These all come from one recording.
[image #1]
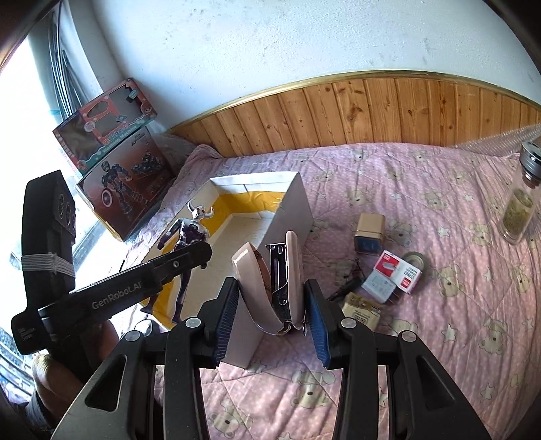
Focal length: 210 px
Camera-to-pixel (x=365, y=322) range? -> Approximately 224 millimetres
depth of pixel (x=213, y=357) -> Approximately 65 millimetres
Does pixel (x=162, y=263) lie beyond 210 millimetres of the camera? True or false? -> False
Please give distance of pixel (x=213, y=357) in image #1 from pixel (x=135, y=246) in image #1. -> Approximately 732 millimetres
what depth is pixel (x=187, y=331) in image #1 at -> Approximately 72 millimetres
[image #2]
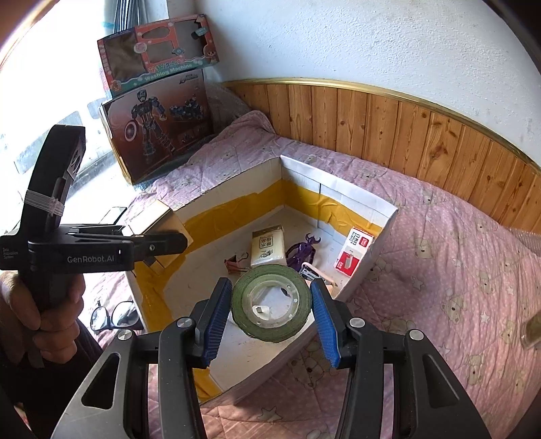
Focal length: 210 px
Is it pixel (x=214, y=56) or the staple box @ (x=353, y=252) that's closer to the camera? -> The staple box @ (x=353, y=252)
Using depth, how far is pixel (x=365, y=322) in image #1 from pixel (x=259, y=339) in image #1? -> Approximately 152 millimetres
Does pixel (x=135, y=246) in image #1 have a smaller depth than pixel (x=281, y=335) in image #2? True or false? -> False
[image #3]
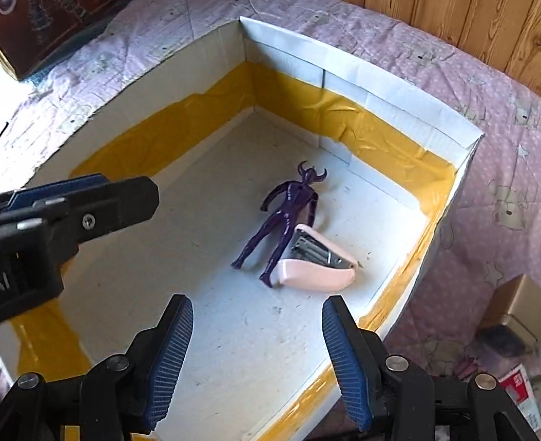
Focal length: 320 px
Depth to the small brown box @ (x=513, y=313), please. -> Approximately 183 millimetres
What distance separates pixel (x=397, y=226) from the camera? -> Approximately 268 millimetres
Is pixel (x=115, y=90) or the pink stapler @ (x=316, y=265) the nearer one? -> The pink stapler @ (x=316, y=265)
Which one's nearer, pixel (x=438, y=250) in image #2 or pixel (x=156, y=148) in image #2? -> Pixel (x=438, y=250) in image #2
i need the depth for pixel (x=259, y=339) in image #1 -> Approximately 276 millimetres
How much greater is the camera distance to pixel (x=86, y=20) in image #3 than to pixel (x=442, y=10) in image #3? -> Approximately 165 millimetres
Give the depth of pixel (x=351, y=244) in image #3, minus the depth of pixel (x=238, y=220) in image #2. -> -95 millimetres
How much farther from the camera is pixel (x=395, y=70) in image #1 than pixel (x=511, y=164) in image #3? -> 56 millimetres
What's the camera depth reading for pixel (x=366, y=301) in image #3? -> Approximately 241 millimetres
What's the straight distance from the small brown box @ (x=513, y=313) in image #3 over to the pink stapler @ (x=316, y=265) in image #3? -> Approximately 167 millimetres
